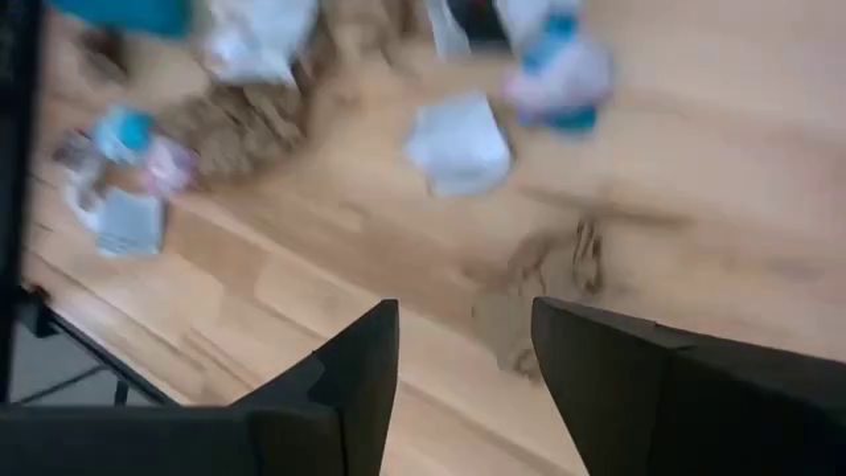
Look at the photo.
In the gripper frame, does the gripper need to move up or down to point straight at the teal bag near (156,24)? Up.
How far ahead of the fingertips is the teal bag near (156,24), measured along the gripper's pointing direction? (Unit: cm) About 27.6cm.
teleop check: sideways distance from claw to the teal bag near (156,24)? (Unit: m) Left: 0.223m.
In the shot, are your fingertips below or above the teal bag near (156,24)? Below.
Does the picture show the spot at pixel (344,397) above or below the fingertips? Below.
